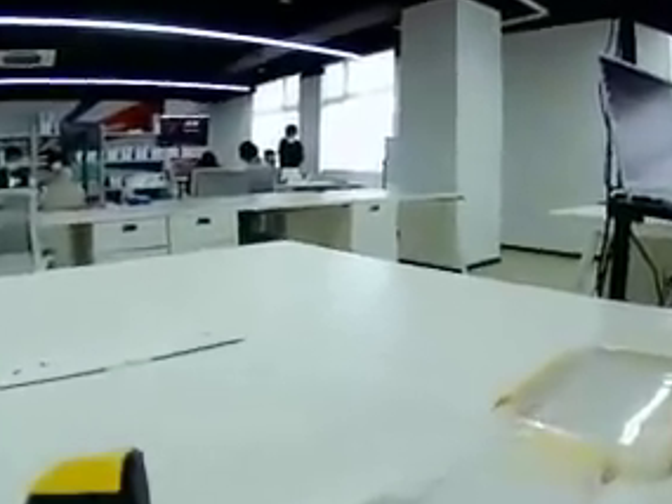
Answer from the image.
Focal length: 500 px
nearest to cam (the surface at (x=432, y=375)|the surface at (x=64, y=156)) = The surface at (x=432, y=375).
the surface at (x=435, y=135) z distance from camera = 13.9 feet.
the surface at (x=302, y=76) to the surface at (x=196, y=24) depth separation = 3.5 feet.
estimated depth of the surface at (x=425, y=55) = 13.9 feet.
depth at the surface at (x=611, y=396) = 1.1 feet.
